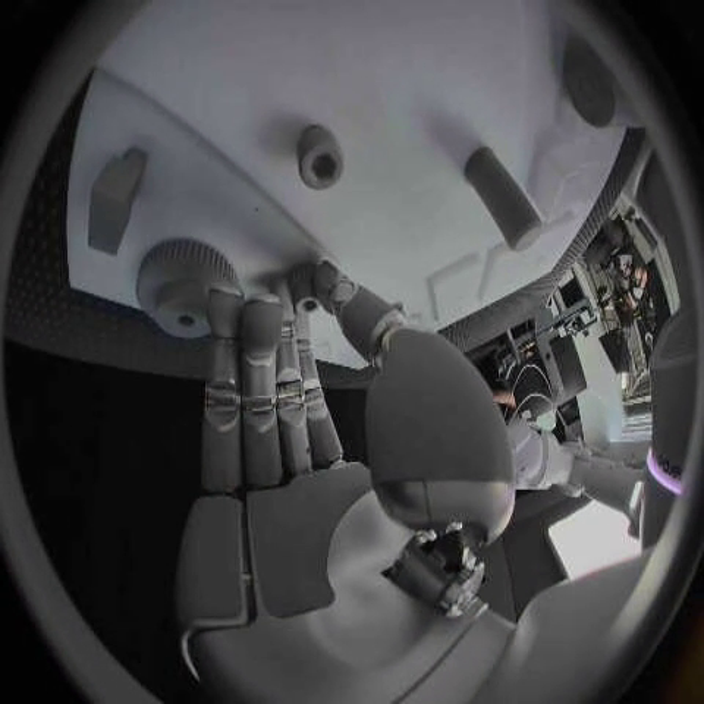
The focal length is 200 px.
**Question:** in the picture how much farther away the spot at (310, 250) is than the short peg at (321, 154)
**Answer:** My estimate is 6.1 cm.

**Question:** From the camera, how far is the spot at (483, 298)?
**Answer:** I'd say 21.6 cm.

**Question:** Determine whether the spot at (423, 157) is located at a distance greater than 4 cm from the camera. Reply YES or NO.
**Answer:** YES.

**Question:** For this image, determine the depth of the spot at (264, 198).
**Answer:** I'd say 7.1 cm.

